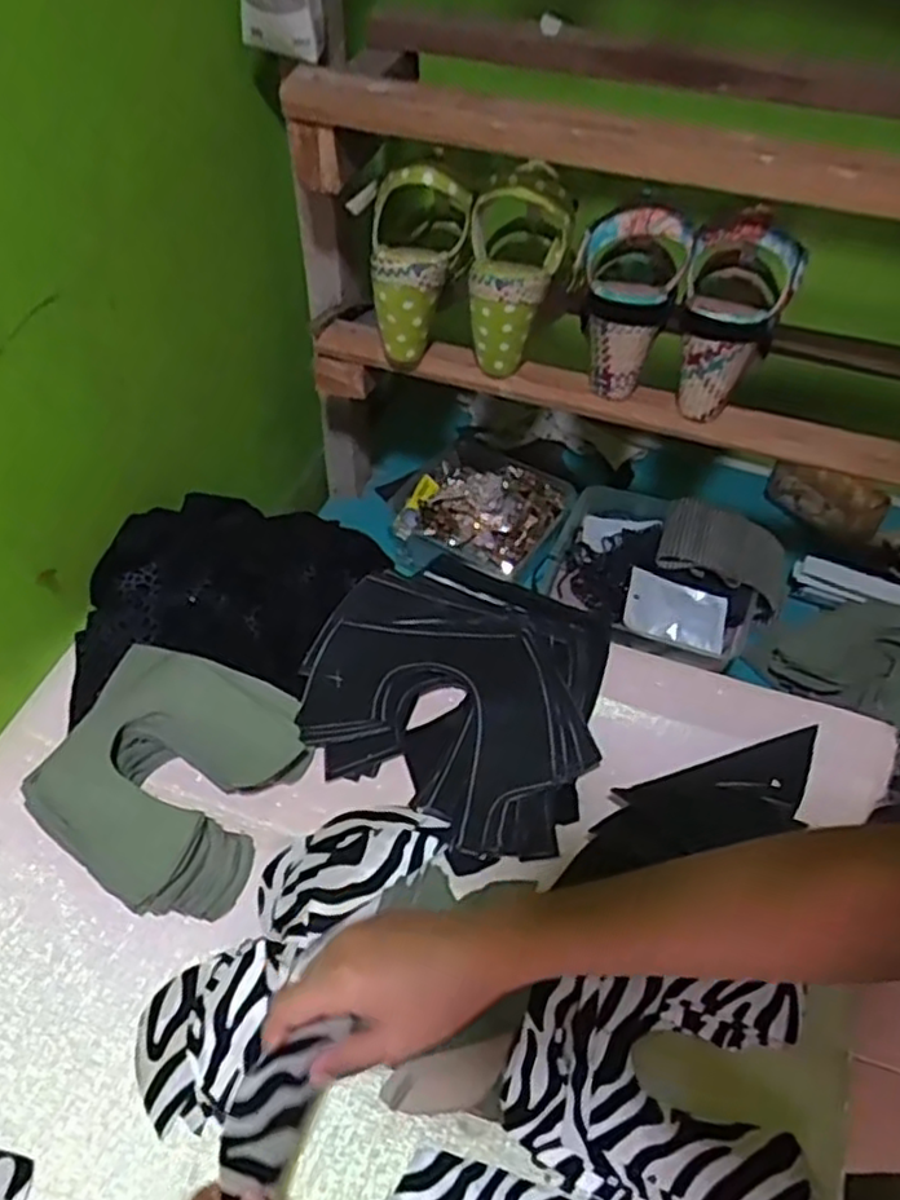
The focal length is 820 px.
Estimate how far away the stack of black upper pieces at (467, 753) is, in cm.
61.6
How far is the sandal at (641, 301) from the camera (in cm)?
63.4
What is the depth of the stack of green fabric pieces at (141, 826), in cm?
55.8
